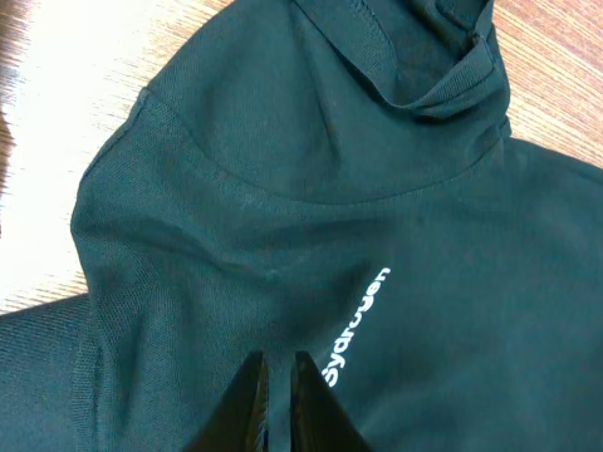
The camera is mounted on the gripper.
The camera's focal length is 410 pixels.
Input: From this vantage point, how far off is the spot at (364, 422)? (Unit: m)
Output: 0.201
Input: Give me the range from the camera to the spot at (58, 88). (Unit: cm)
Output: 15.4
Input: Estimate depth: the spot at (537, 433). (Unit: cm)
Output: 24.5
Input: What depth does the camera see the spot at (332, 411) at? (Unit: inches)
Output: 2.6
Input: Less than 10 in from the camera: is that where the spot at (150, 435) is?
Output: yes
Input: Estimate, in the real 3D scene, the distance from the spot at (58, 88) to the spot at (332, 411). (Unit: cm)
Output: 15.8
